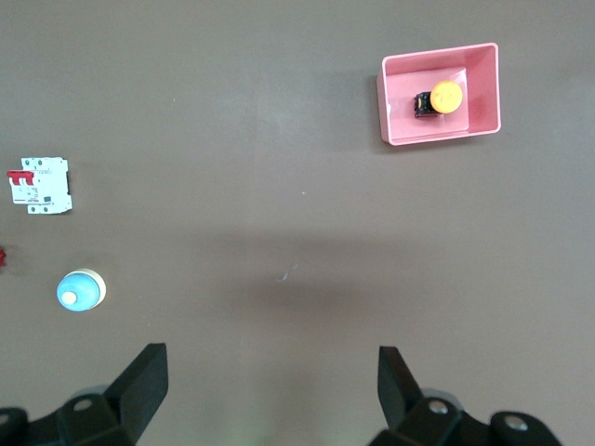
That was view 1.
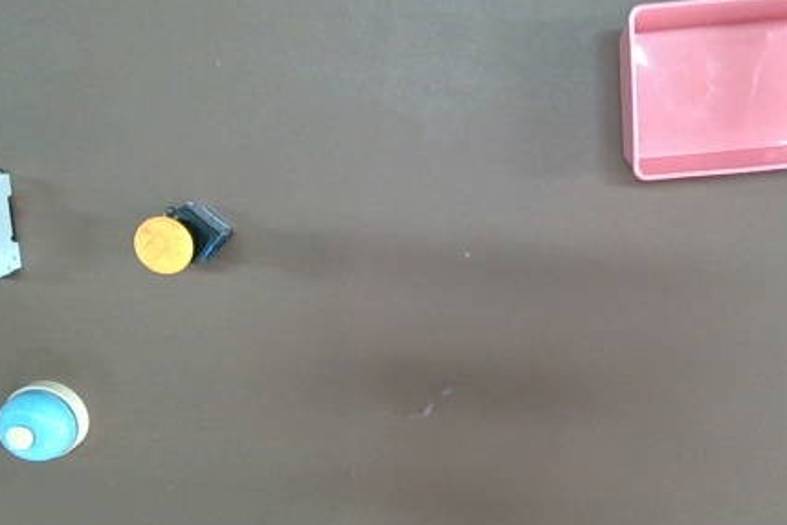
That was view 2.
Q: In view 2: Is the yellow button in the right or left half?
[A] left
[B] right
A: A
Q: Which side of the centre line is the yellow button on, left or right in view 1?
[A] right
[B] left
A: A
